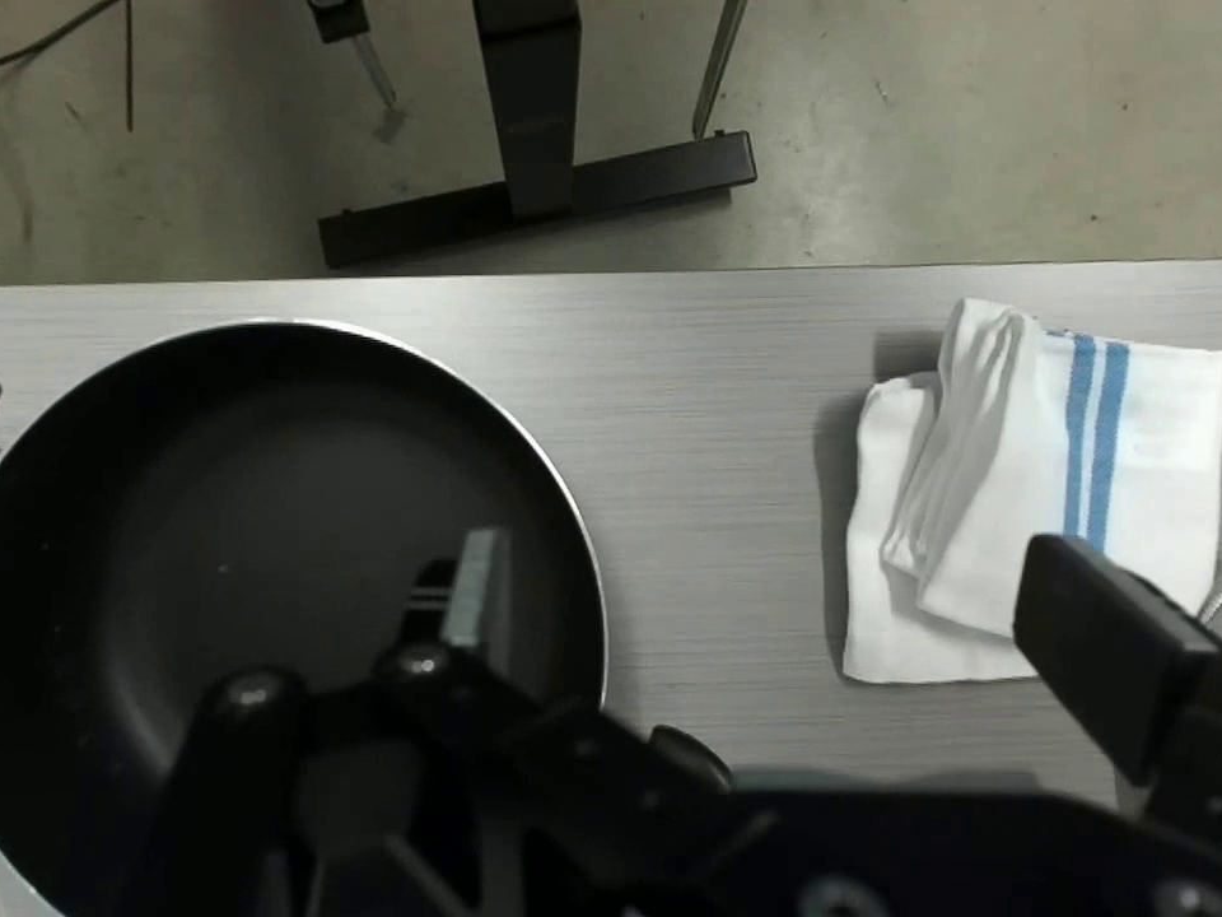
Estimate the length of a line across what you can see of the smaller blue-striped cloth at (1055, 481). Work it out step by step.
Actual size ≈ 14.7 cm
Opposite edges: (924, 453), (1219, 516)
Size in pixels = √((1219 - 924)² + (516 - 453)²) = 302 px
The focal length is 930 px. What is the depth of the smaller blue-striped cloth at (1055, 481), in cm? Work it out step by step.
Distance from the camera = focal length · actual size / size in pixels = 930 · 14.7 / 302 = 45.3 cm
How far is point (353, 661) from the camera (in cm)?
44.6
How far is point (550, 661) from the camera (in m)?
0.381
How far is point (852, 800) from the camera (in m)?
0.096
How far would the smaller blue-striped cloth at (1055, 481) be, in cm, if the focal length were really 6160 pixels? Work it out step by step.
Distance from the camera = focal length · actual size / size in pixels = 6160 · 14.7 / 302 = 299.8 cm
